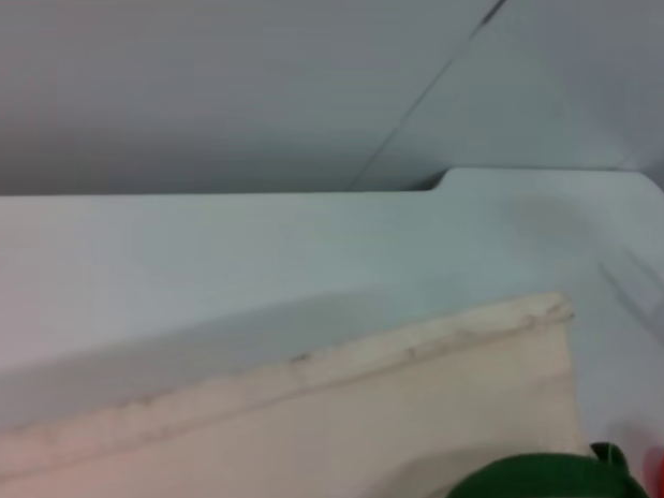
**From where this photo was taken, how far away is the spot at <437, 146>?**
It's about 602 millimetres away.

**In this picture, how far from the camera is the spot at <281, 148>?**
Depth: 517 millimetres.

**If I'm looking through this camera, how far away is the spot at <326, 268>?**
That's 483 millimetres.

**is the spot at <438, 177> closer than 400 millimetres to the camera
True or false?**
False

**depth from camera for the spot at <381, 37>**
I'd estimate 435 millimetres.

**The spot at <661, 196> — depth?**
It's about 929 millimetres away.

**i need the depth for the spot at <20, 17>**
About 332 millimetres.

